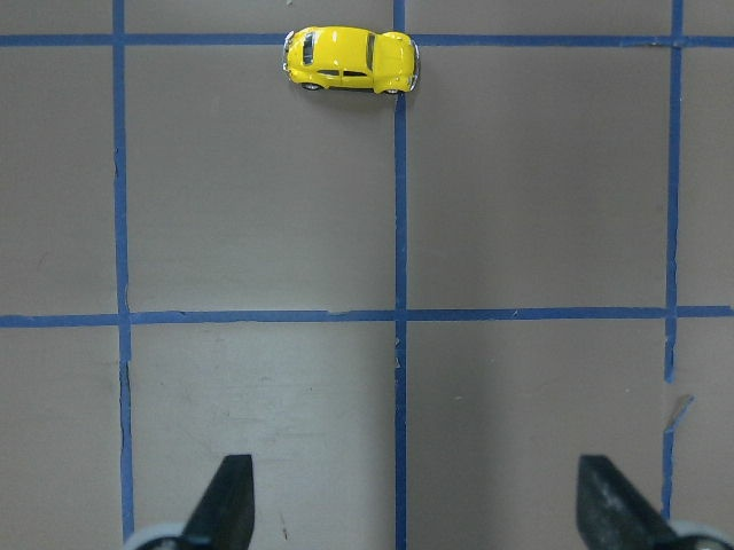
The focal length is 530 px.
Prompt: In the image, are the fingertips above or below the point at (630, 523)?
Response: The fingertips appear above the point at (630, 523) in the image.

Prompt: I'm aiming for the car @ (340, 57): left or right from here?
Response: I'd say left.

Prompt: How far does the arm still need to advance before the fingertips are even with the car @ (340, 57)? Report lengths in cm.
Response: That'd be 28.2 cm.

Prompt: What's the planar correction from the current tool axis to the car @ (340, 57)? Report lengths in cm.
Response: You'd move 3.7 cm left and 20.3 cm up.

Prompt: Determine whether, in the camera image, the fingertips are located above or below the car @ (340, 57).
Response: In the camera image, the fingertips are below the car @ (340, 57).

